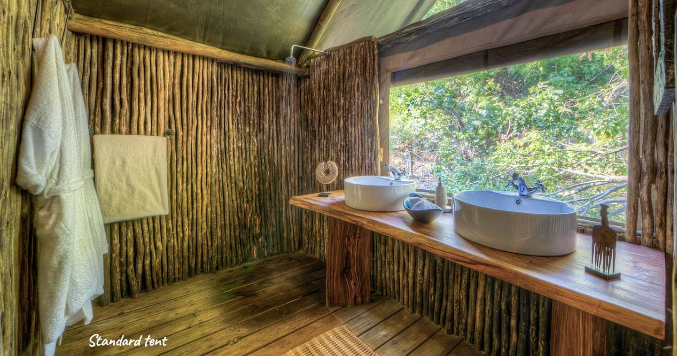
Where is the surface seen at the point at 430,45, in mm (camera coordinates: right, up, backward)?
(747, 1076, -2154)

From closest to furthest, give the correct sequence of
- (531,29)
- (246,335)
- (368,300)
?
1. (531,29)
2. (246,335)
3. (368,300)

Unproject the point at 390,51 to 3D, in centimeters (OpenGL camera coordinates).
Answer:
(48, 117, -245)

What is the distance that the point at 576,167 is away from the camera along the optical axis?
2.03 meters

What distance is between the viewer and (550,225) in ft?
3.57

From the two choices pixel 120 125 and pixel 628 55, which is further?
pixel 120 125

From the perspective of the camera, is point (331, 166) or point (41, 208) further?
point (331, 166)

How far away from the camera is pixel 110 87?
7.34ft

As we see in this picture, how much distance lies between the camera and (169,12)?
2312 millimetres

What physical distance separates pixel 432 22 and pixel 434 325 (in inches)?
93.2

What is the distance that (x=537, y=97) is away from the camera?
2.15m

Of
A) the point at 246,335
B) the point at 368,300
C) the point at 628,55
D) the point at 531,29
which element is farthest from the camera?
the point at 368,300

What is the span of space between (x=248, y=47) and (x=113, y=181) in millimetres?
1810

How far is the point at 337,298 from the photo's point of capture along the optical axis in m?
2.32

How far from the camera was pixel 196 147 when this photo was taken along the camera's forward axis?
2727 mm

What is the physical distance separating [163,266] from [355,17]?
3.19 metres

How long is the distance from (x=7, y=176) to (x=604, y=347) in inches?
101

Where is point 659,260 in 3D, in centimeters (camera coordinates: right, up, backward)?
(136, -35, -112)

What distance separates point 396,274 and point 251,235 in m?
1.74

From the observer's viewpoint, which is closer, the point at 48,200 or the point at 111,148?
the point at 48,200

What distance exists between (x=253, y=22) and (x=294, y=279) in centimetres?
262

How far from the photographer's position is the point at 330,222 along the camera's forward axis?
230 centimetres

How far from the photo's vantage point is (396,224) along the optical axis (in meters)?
1.60
